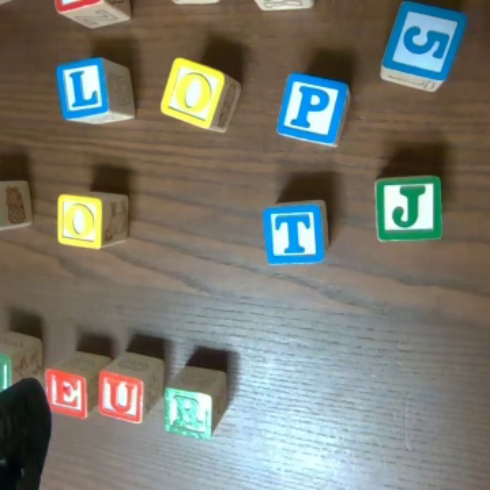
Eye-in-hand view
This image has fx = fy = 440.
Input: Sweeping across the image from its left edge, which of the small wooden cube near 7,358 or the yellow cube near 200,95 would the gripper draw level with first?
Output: the small wooden cube
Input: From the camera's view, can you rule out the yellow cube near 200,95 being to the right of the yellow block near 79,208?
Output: no
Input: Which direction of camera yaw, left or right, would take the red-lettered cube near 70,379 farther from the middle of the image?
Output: right
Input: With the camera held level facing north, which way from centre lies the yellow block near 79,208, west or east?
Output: west
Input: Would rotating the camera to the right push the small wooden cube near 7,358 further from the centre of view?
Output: yes
